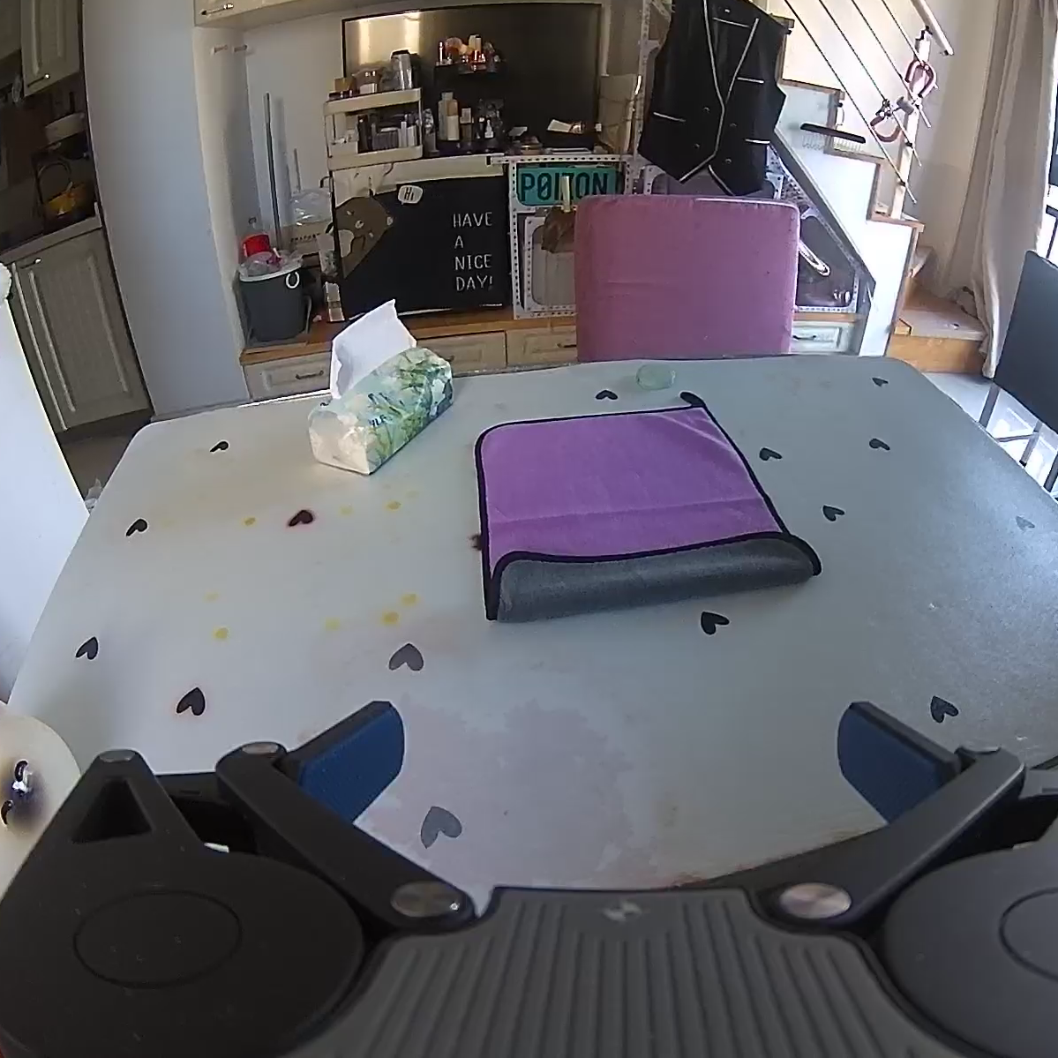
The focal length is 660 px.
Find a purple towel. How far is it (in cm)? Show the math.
Position in the image: (614, 510)
Endpoints: (481, 525), (764, 495)
Size in pixels = sqrt((764 - 481)^2 + (525 - 495)^2) = 285 px
Actual size ≈ 29.4 cm
Distance from the camera = focal length * actual size / size in pixels = 660 * 29.4 / 285 = 68.1 cm
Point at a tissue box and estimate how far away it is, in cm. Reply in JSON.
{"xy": [359, 431], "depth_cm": 65.3}
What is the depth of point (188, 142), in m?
1.460
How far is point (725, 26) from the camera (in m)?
1.572
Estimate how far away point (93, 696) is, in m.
0.435
